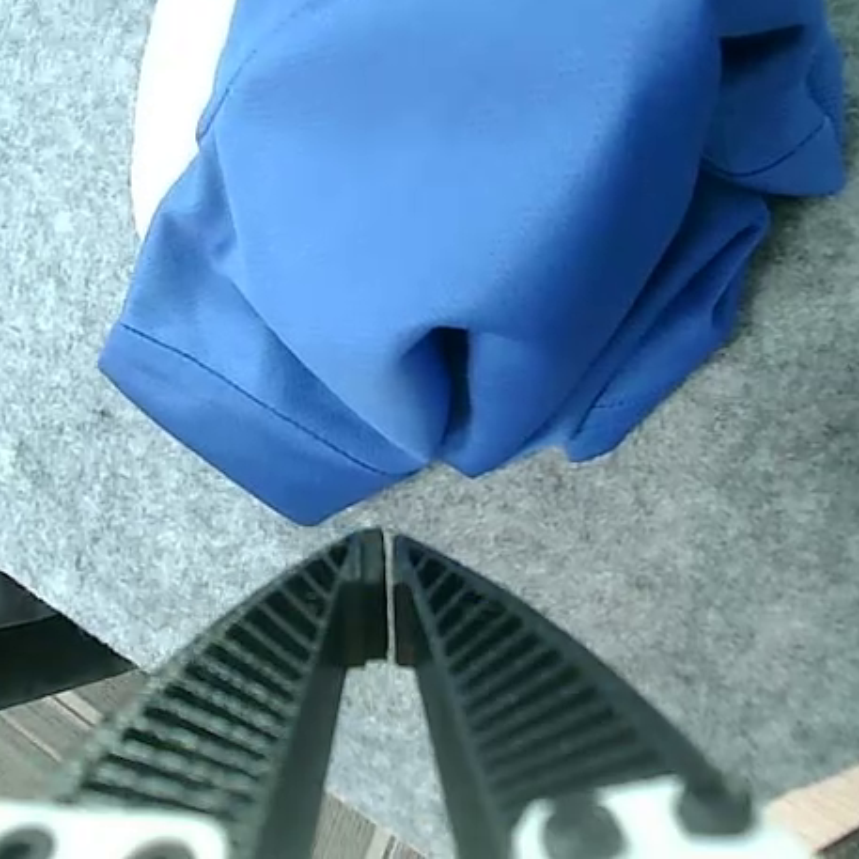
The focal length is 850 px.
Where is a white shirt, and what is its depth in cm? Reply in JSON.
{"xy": [183, 89], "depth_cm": 20.7}
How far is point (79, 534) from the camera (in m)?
0.32
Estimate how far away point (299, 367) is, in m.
0.21
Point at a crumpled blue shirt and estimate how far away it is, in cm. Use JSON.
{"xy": [474, 203], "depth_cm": 13.9}
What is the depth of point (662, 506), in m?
0.23
